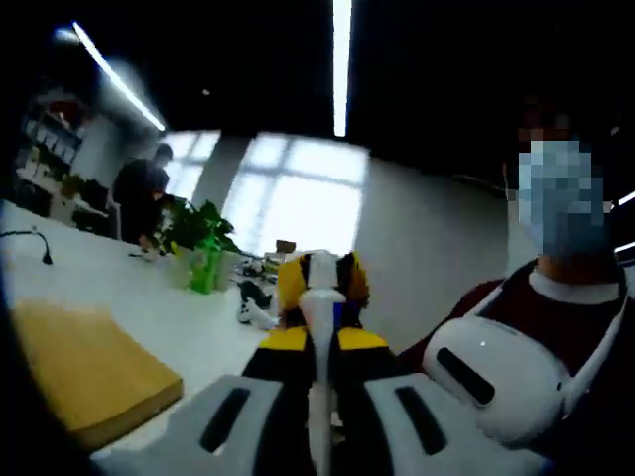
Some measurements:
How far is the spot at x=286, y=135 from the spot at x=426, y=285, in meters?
2.802 meters.
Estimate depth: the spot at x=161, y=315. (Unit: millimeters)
324 millimeters.
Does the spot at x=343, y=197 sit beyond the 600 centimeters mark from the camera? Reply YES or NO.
NO.
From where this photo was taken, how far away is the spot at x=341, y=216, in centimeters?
248.0 centimeters.
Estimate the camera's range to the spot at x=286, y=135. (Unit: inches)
110.7 inches.
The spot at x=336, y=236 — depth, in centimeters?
243.4 centimeters.
